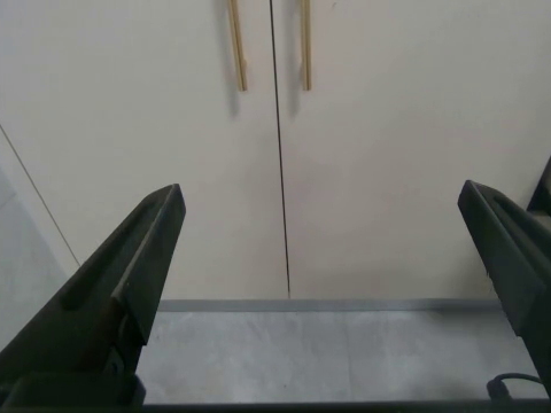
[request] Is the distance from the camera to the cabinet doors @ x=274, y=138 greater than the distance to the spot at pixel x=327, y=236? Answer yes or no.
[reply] no
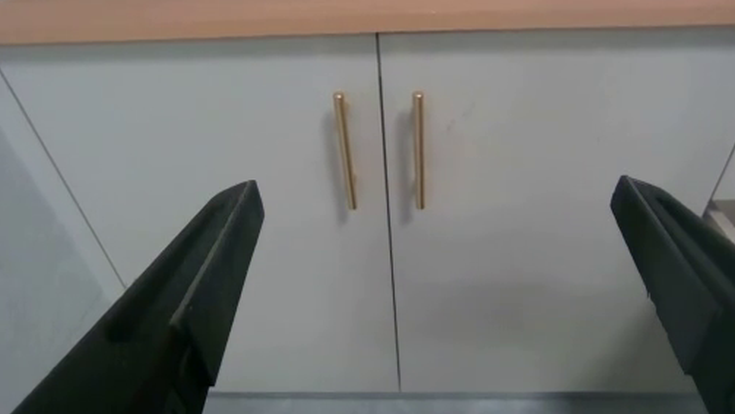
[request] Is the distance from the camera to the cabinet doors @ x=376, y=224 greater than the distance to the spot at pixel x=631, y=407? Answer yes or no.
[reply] no
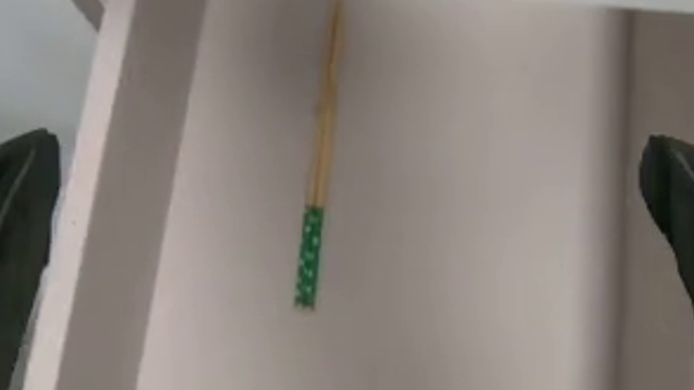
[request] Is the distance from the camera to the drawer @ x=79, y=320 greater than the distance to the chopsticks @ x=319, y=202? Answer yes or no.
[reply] no
